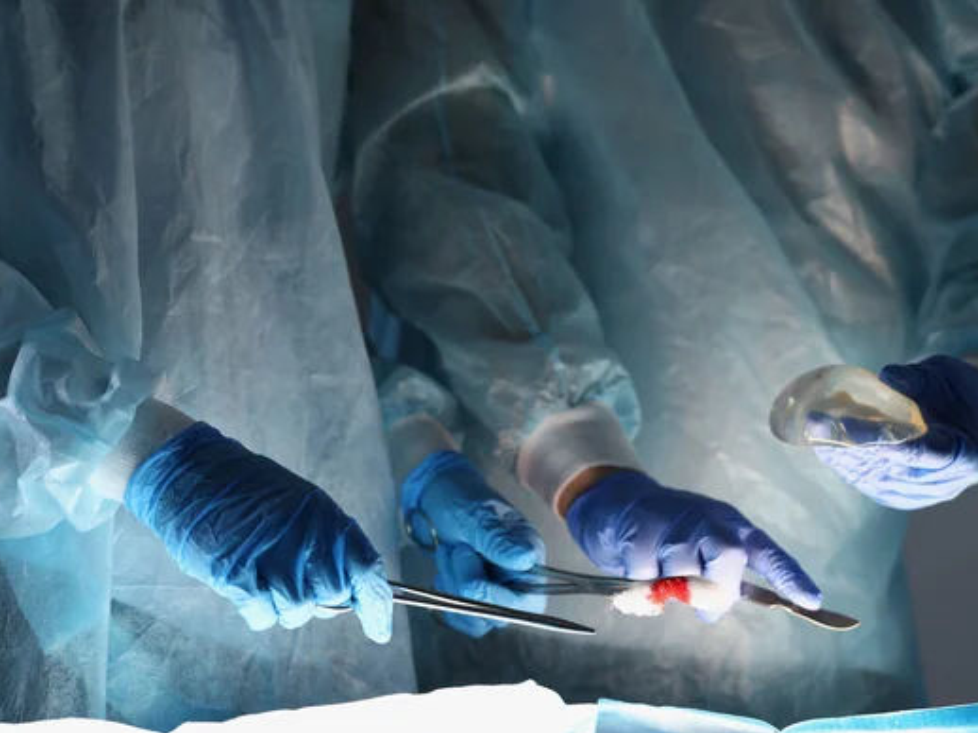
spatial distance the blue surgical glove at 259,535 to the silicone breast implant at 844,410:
404 mm
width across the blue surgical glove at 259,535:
85 mm
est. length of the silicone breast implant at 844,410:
101 mm
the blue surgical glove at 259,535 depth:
1103 mm
